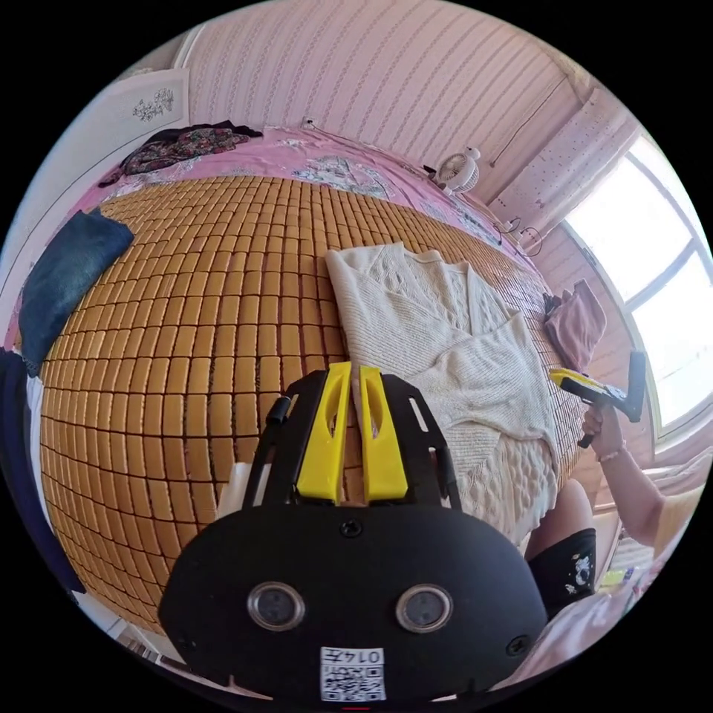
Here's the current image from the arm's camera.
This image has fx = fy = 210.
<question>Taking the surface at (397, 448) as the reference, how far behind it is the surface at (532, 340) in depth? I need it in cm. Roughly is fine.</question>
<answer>40 cm</answer>
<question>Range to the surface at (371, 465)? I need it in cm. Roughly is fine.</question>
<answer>7 cm</answer>
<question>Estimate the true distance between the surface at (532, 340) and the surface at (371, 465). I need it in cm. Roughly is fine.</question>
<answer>65 cm</answer>
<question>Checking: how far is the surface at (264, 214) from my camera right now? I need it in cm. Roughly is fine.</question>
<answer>28 cm</answer>
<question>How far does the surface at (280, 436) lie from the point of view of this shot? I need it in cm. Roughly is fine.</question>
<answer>8 cm</answer>
